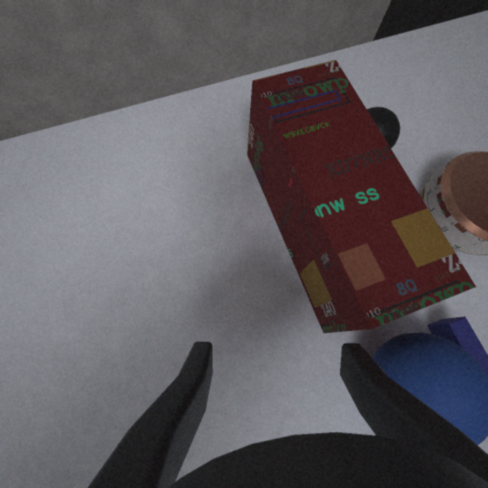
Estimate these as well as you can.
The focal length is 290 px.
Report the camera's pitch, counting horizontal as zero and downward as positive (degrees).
71°.
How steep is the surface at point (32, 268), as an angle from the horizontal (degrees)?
0°.
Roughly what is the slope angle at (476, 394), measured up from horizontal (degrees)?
10°.
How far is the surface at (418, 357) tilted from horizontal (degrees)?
49°.
